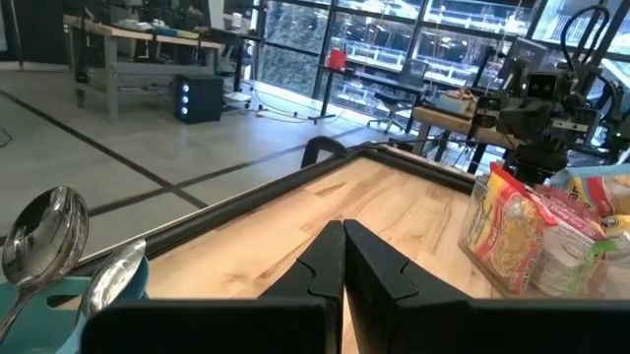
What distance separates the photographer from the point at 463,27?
4099 millimetres

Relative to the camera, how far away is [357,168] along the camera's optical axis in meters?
0.725

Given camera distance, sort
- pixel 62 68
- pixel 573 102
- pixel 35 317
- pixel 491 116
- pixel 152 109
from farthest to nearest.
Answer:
pixel 62 68 → pixel 152 109 → pixel 491 116 → pixel 573 102 → pixel 35 317

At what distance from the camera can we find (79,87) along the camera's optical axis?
10.490ft

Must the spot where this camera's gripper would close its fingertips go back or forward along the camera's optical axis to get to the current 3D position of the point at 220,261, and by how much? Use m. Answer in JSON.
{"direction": "forward", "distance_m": 0.239}

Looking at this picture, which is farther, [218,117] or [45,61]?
[45,61]

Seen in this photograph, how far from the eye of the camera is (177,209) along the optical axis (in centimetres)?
194.9

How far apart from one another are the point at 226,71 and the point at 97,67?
1.847 meters

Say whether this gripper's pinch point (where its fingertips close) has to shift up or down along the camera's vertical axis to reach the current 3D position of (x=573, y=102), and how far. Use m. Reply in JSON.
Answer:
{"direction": "up", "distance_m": 0.140}

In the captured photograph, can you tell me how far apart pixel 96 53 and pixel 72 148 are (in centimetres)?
126.7

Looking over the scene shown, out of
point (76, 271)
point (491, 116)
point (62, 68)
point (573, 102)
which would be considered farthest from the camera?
point (62, 68)

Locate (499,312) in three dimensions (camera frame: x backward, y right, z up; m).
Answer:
(-0.035, 0.020, -0.015)

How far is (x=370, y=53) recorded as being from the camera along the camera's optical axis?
4649mm

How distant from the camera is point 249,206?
0.458 m

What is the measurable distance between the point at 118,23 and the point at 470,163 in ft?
11.666

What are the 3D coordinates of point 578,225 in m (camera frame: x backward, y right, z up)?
(-0.368, 0.305, -0.053)

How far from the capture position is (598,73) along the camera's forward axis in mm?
522

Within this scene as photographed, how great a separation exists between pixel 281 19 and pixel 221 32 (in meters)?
1.530

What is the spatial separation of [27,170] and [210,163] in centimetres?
116.3

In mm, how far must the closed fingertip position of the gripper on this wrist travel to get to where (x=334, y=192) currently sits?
468

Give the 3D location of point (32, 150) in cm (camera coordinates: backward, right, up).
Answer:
(-225.4, -203.1, 20.9)

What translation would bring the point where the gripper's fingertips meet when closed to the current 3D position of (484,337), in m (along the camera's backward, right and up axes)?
(0.074, 0.009, 0.001)

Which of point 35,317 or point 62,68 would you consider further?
point 62,68

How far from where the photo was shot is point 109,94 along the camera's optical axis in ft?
9.730

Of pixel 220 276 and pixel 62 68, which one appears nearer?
pixel 220 276

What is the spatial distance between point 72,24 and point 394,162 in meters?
3.650

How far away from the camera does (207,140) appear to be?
3165 millimetres
